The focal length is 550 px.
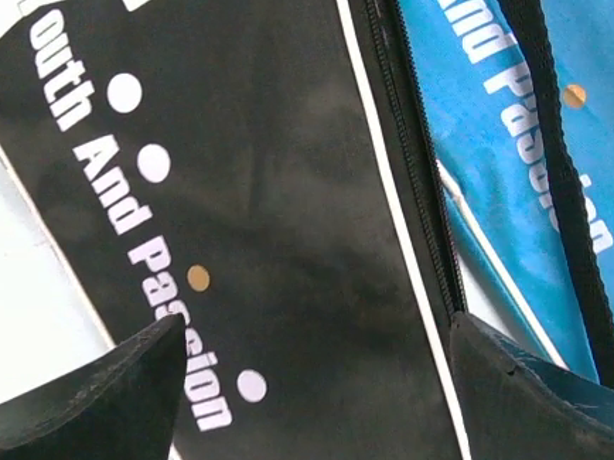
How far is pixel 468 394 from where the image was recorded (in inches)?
5.25

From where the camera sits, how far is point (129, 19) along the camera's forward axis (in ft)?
0.615

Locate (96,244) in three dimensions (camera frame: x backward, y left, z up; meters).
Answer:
(-0.205, 0.077, -0.005)

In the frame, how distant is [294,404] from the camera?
185 mm

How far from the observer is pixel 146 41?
0.609 ft

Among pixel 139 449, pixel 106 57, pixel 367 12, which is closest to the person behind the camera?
pixel 139 449

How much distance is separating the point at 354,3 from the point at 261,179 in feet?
0.194

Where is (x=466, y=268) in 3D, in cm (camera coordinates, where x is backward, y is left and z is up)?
(-20.1, -5.9, -1.4)

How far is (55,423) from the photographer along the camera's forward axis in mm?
79

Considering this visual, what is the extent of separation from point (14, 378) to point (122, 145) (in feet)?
0.377

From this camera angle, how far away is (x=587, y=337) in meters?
0.180

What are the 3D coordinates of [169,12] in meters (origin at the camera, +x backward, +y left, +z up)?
(-0.183, 0.044, 0.070)

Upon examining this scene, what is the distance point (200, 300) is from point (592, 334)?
133mm

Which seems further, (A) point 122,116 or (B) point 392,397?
(A) point 122,116

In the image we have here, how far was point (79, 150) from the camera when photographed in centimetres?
19.9

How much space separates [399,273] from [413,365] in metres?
0.029

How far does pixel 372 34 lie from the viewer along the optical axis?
16.8 centimetres

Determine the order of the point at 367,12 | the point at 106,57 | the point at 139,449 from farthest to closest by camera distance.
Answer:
the point at 106,57 > the point at 367,12 > the point at 139,449

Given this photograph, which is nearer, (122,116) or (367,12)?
(367,12)

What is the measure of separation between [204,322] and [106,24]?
10.5 cm

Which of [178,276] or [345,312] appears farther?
[178,276]

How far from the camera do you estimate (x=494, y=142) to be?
0.186 meters

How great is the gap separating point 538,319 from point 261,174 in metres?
0.105
